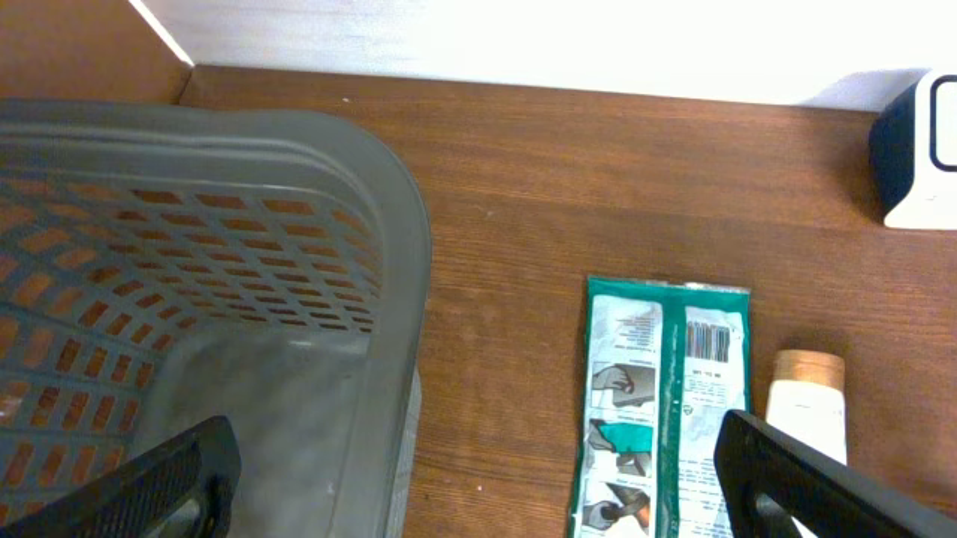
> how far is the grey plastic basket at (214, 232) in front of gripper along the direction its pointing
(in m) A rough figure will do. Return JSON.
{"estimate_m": 0.18}
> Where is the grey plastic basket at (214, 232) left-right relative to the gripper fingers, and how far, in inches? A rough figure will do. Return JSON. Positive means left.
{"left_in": 6}
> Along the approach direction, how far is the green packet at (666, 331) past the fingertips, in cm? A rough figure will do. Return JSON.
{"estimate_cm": 29}
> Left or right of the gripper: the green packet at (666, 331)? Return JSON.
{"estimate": "right"}
